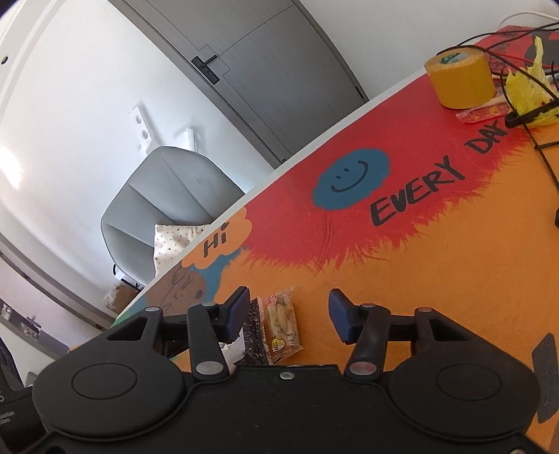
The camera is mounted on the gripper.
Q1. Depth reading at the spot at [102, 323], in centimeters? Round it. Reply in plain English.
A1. The spot at [102, 323] lies at roughly 222 centimetres from the camera.

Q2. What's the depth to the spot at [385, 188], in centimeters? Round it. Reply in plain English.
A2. In camera coordinates, the spot at [385, 188] has a depth of 23 centimetres.

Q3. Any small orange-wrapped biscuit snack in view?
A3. Yep.

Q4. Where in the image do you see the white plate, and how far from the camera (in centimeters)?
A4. I'd need a view that shows the white plate, and this one doesn't.

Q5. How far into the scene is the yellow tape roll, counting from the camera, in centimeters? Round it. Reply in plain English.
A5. The camera's distance to the yellow tape roll comes out to 19 centimetres.

